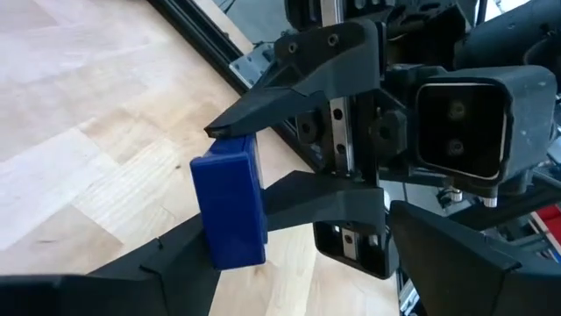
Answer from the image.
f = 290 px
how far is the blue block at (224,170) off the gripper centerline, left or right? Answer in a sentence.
The sideways correction needed to align the end effector with the blue block at (224,170) is 1.0 in left.
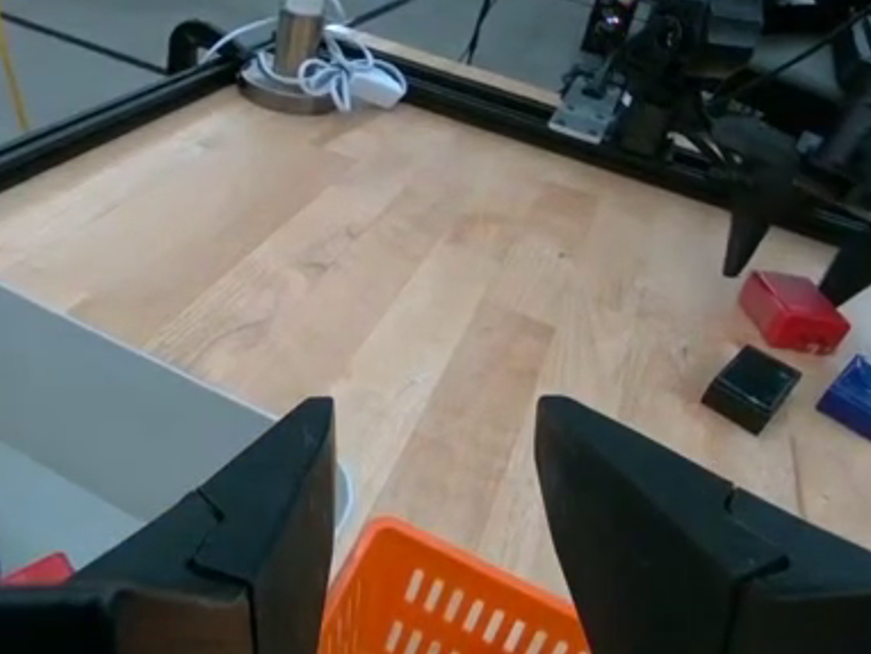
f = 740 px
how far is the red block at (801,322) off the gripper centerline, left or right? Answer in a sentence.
The sideways correction needed to align the end effector with the red block at (801,322) is 10.5 in right.
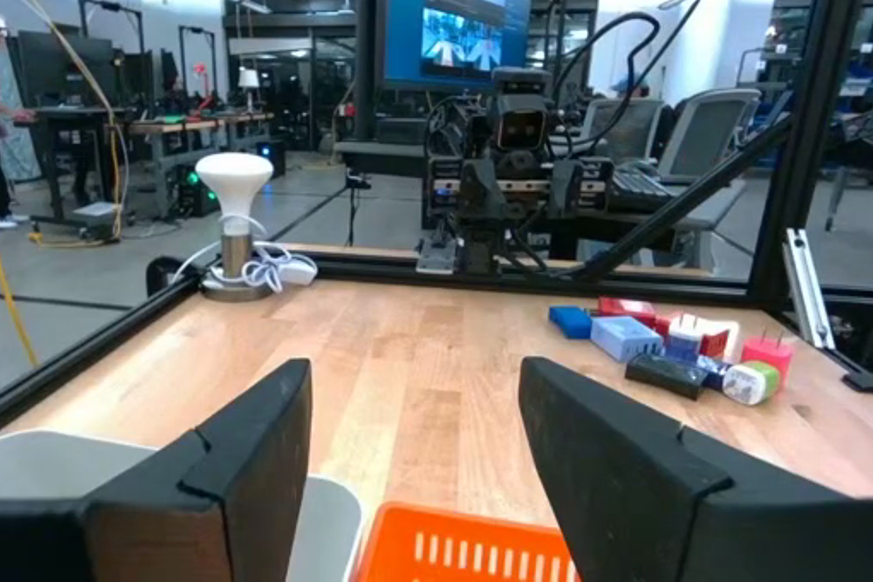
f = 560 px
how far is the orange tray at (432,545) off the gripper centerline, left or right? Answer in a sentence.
The sideways correction needed to align the end effector with the orange tray at (432,545) is 0.9 in right.
